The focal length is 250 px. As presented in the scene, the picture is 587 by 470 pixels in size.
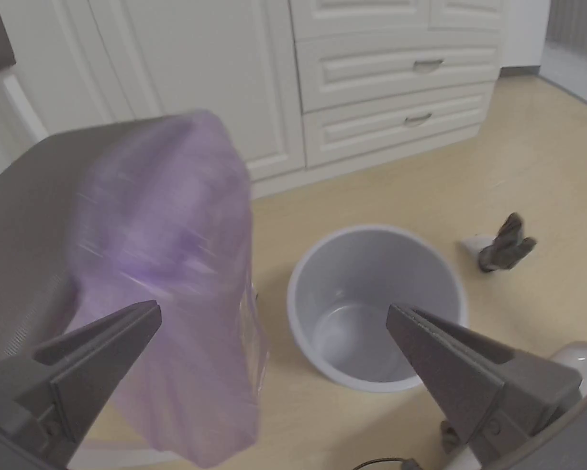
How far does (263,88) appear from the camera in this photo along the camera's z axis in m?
0.499

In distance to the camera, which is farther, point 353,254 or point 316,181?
point 316,181

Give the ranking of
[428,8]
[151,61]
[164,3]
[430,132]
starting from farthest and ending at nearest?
[430,132], [428,8], [151,61], [164,3]

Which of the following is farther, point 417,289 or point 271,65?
point 271,65

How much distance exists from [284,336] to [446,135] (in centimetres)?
87.2

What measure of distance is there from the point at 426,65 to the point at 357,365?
0.765 m

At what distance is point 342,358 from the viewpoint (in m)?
0.476

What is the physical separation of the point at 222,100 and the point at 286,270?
43.0cm

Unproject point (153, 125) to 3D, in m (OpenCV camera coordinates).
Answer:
(-0.159, -0.119, 0.235)

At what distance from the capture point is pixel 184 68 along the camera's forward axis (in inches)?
16.15

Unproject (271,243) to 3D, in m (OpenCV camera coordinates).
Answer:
(-0.060, 0.023, 0.666)

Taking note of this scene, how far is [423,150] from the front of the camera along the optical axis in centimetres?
82.8

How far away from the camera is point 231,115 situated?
1.733ft

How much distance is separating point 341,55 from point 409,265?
48.0 centimetres

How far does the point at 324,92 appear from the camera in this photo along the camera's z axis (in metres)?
0.547

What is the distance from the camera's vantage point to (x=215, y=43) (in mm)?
391

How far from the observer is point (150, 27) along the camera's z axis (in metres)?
0.322

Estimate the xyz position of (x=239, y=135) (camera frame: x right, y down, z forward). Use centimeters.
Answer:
(-13.5, -24.7, 57.6)

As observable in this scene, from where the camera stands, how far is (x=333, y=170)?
0.769 metres

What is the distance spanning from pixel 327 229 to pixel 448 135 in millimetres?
620

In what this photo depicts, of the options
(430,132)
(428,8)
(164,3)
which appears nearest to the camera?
(164,3)

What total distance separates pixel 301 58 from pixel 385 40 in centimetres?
23.0

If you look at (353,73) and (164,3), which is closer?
(164,3)
